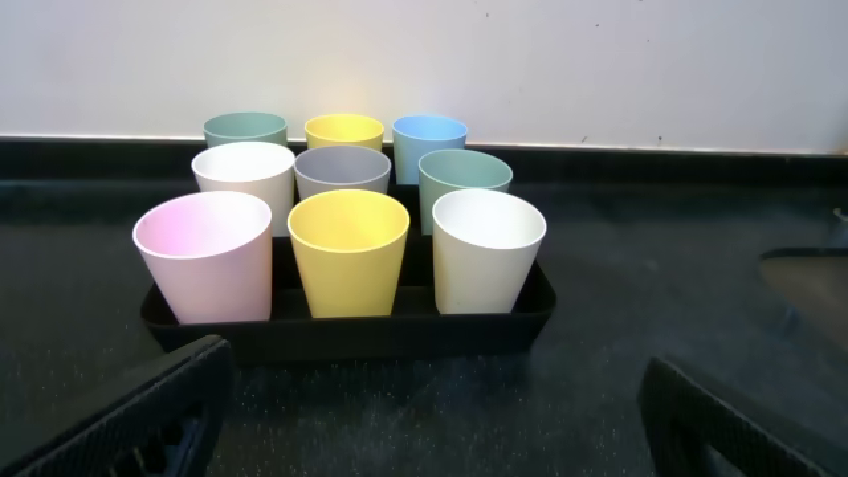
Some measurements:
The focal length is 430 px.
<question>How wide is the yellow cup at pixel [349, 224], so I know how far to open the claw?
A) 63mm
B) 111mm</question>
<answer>A)</answer>
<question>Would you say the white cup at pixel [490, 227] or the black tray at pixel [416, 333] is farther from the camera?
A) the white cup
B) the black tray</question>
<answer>A)</answer>
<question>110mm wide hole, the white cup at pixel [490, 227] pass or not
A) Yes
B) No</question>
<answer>A)</answer>
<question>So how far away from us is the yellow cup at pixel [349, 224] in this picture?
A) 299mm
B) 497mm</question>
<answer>A)</answer>
